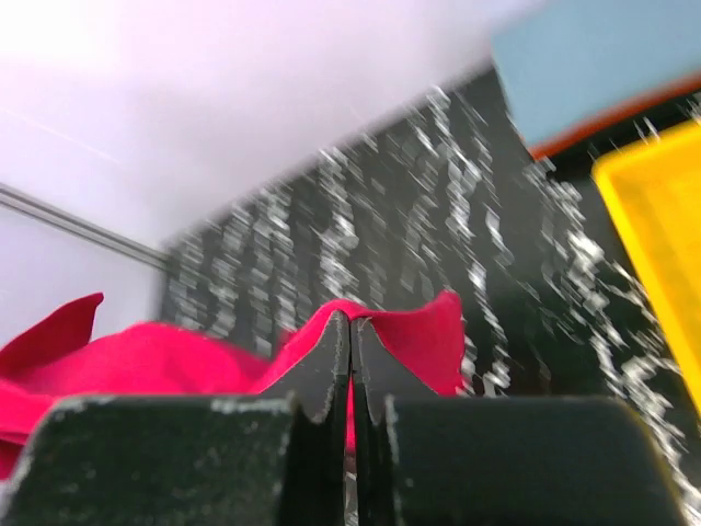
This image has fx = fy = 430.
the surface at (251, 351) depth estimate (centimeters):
71.4
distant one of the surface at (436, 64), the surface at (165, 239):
surface at (165, 239)
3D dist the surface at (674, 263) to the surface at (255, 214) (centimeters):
67.9
